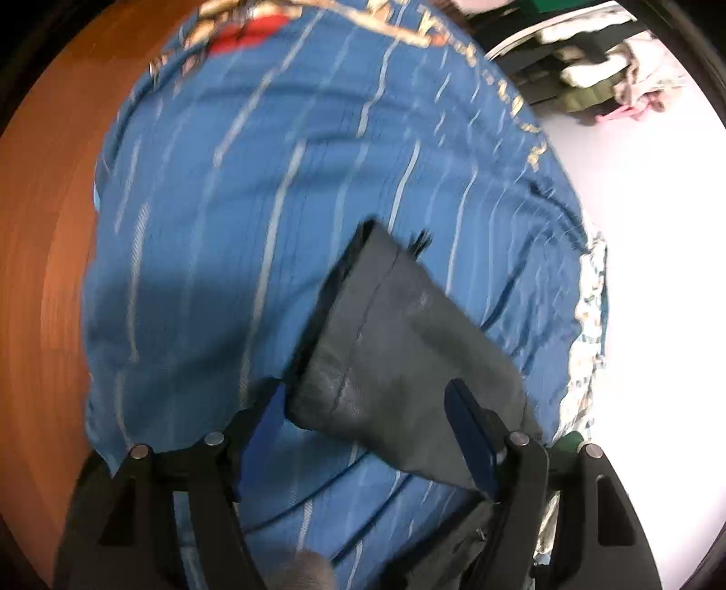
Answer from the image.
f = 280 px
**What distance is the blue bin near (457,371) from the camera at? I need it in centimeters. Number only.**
Not in view

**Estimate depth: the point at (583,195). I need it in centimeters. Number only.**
99.2

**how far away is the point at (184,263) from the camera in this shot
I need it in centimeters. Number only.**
9.6

